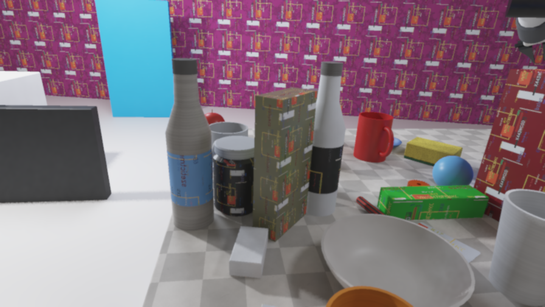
depth at pixel (387, 250) (mm): 399
which farther the bowl seen at (397, 260) vs the box seen at (432, 202): box
d(pixel (328, 98), pixel (344, 148)) (mm): 374
deeper of pixel (204, 240) and the mug seen at (373, 137): mug seen at (373, 137)
measured depth of pixel (344, 148) (mm): 784
pixel (215, 118) depth (mm): 790
measured distance the box seen at (432, 202) to the bowl seen at (397, 260) (mm): 139
